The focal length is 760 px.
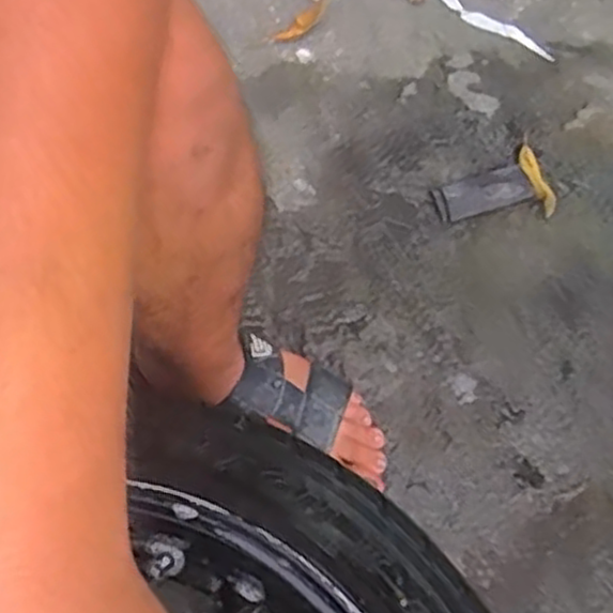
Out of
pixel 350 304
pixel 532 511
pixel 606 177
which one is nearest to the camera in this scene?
pixel 532 511

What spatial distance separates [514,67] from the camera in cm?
99.4

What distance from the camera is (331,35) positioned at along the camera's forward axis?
38.48 inches

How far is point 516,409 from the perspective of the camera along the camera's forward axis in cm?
76.6

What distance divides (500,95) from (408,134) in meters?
0.138

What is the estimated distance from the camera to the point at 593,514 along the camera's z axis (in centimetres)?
73.0

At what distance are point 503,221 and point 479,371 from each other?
0.193 m

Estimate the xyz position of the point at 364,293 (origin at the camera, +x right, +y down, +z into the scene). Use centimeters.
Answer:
(6.0, -1.7, 80.3)

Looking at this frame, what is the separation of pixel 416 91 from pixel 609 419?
450 mm

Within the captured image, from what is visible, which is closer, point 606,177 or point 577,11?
point 606,177

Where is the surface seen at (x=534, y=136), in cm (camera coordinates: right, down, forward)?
(28.0, -21.3, 93.0)

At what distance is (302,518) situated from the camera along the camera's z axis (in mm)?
477

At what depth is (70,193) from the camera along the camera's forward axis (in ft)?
0.601

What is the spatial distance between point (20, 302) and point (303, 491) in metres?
0.343

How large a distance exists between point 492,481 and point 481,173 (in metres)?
0.353

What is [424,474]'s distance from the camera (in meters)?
0.727

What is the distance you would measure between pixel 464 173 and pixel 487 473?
348 millimetres

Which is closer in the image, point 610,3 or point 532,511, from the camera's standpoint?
point 532,511

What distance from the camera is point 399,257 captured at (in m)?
0.832

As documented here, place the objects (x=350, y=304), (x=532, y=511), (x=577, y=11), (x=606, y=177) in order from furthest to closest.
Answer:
1. (x=577, y=11)
2. (x=606, y=177)
3. (x=350, y=304)
4. (x=532, y=511)

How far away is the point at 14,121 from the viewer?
177 millimetres

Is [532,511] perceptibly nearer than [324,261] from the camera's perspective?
Yes

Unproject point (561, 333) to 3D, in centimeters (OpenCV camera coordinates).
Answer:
(26.4, 2.4, 81.2)
